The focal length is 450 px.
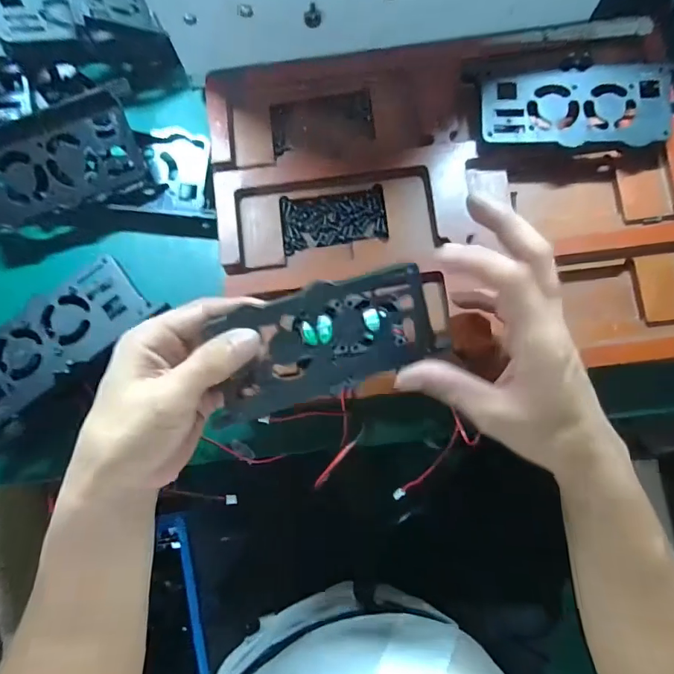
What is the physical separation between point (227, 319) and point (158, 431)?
2.85 inches

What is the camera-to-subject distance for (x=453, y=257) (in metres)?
0.25

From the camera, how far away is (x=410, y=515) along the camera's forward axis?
19.68 inches

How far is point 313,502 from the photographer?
52.0 centimetres

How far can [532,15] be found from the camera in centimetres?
36.0

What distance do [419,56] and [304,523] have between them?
47.2 cm

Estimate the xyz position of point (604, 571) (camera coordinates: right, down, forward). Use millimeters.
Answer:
(165, 146, 264)

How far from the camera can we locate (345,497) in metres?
0.52

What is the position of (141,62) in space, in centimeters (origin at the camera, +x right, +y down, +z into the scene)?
(-17.1, -23.6, 41.8)

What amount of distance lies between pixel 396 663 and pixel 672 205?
1.314 feet

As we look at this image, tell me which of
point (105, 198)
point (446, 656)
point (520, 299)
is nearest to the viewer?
point (520, 299)

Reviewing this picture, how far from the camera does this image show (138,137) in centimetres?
37.6

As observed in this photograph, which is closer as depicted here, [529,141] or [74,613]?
[74,613]

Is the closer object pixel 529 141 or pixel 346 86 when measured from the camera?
pixel 529 141

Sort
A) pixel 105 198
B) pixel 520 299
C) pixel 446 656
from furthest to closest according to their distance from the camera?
pixel 105 198 → pixel 446 656 → pixel 520 299

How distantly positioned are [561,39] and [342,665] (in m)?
0.52

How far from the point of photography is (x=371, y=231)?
355 millimetres

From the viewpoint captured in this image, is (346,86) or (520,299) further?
(346,86)

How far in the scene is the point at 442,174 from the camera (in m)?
0.35

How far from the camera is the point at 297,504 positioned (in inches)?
20.37

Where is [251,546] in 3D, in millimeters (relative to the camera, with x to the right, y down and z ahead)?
(-99, 243, 493)

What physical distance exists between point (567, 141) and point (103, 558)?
1.364ft
